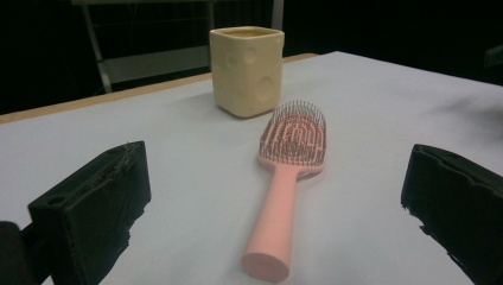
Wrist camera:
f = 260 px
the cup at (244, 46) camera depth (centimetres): 31.0
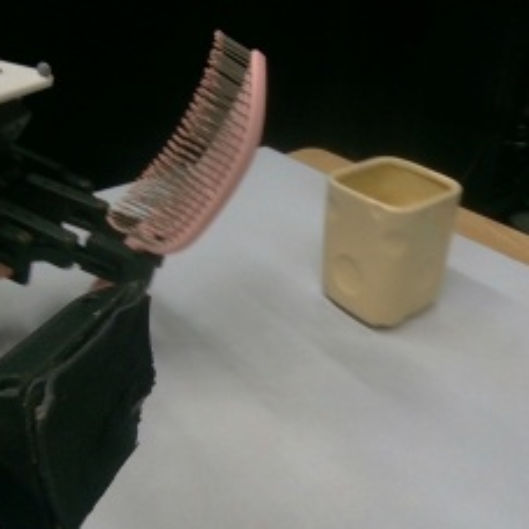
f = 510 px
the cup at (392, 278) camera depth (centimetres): 36.9
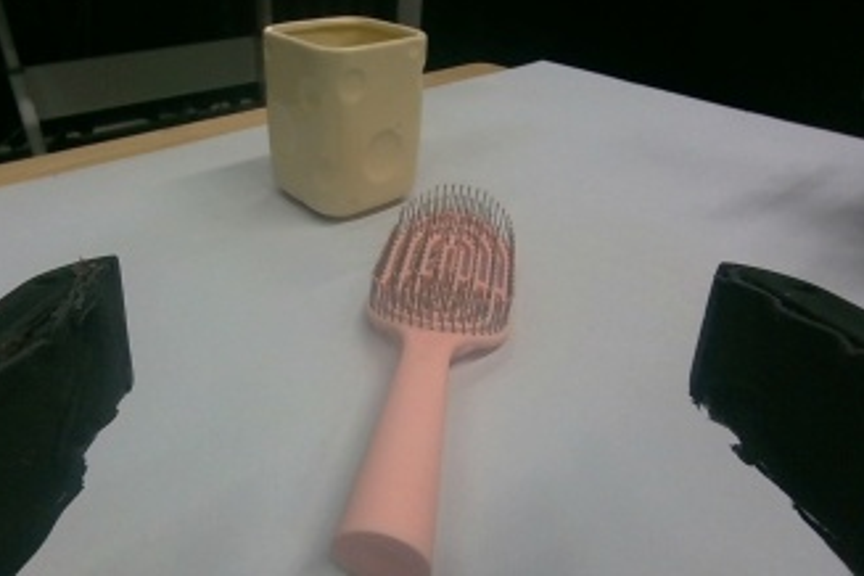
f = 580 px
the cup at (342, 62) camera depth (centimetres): 31.6
